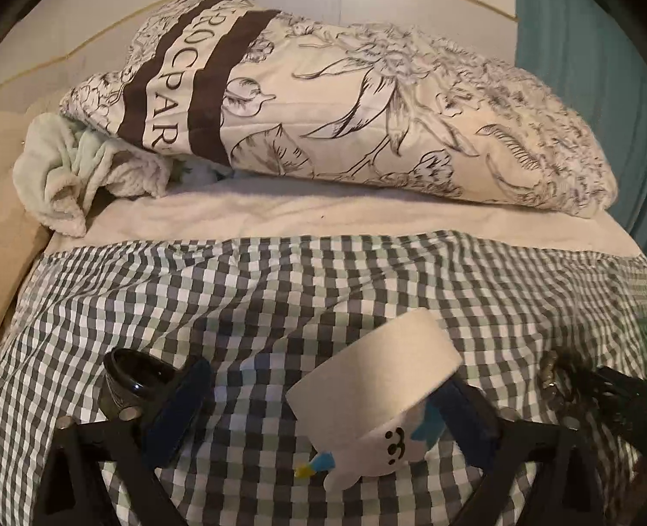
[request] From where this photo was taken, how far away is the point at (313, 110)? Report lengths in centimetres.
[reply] That's 21 cm.
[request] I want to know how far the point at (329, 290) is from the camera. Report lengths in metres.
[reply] The point at (329, 290) sits about 0.20 m away.
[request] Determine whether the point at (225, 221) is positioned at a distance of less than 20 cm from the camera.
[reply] no
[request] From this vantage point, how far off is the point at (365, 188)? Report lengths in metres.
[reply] Roughly 0.33 m from the viewpoint.
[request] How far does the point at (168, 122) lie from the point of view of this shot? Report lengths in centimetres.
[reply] About 21 cm from the camera.
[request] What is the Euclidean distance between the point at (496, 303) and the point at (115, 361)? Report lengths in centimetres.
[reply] Somewhere around 27 cm.
